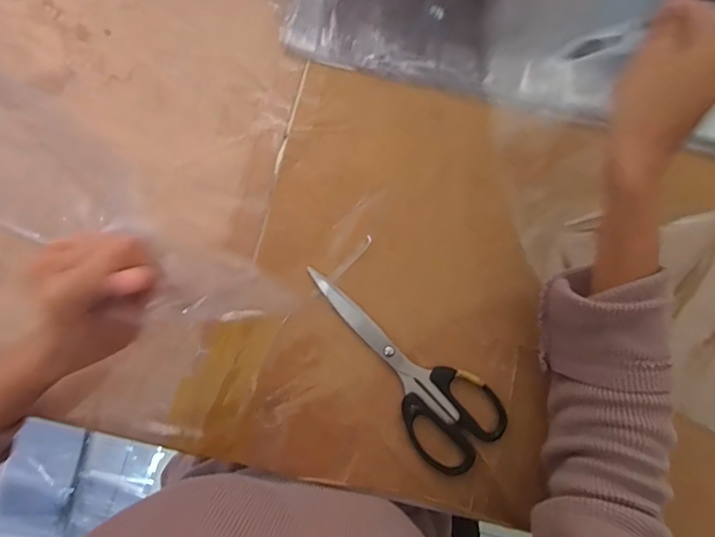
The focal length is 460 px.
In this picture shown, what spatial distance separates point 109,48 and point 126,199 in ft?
0.50

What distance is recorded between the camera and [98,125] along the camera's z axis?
15.67 inches

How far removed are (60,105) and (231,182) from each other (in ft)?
0.55

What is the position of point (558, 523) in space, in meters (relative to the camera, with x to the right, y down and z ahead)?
(0.119, 0.150, 0.270)

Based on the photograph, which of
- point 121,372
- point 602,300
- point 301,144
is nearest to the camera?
point 602,300

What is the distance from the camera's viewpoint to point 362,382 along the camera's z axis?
367 millimetres

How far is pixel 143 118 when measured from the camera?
40.1 centimetres

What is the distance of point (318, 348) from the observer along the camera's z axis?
0.37 m

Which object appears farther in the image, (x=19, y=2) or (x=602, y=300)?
(x=19, y=2)

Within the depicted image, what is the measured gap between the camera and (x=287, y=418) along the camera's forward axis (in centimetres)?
36.6

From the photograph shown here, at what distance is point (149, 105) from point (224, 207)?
0.12 meters

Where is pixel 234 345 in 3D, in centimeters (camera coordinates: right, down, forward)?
(-9.9, 6.2, 36.8)

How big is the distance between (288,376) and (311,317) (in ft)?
0.17

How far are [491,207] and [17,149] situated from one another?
1.340 feet

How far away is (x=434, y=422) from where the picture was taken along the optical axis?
1.177ft

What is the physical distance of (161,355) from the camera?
1.196ft

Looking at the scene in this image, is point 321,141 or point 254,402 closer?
point 254,402

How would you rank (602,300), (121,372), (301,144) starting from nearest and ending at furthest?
(602,300)
(121,372)
(301,144)

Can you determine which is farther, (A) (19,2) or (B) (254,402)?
(A) (19,2)

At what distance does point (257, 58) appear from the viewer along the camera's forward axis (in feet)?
1.35

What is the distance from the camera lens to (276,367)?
369 mm

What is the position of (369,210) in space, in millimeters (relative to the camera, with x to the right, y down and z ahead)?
(11, -50, 391)

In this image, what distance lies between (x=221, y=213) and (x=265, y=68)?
14.0 cm
